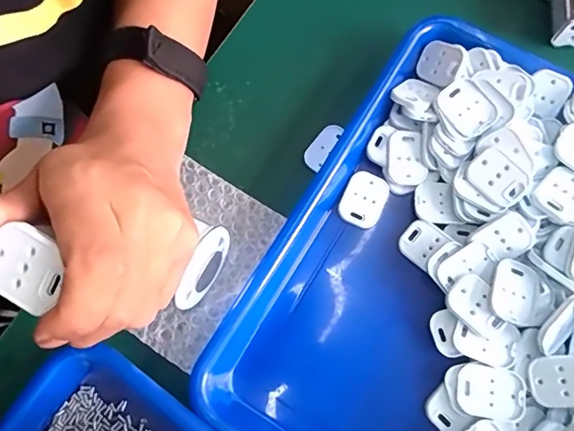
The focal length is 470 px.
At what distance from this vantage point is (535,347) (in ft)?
0.965

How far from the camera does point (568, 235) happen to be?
11.80 inches

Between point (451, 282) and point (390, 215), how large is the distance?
64mm

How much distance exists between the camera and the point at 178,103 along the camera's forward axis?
0.292 m

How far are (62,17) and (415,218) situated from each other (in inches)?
10.10

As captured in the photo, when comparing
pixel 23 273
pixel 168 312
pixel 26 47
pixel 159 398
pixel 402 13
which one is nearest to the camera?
pixel 23 273

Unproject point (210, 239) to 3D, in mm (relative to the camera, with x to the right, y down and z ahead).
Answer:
(-49, 16, 302)

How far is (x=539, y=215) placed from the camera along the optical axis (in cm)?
30.3

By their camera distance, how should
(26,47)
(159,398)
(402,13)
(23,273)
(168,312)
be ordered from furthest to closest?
1. (402,13)
2. (168,312)
3. (159,398)
4. (26,47)
5. (23,273)

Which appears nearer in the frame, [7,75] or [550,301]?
[7,75]

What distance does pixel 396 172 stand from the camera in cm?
33.3

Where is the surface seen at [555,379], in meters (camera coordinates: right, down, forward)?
(0.163, 0.099, 0.280)

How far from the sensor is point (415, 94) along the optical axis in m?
0.335

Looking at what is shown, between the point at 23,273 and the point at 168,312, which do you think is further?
the point at 168,312

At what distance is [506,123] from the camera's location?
0.312 meters

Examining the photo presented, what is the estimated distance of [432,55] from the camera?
1.138 ft

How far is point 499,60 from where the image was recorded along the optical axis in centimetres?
32.9

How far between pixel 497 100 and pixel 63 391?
0.348m

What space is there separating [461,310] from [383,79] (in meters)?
0.173

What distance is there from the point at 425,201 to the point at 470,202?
30 mm

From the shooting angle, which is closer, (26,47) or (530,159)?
(26,47)

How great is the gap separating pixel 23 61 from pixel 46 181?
0.105 m

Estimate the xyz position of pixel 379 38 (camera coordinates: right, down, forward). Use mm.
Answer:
(89, -171, 446)
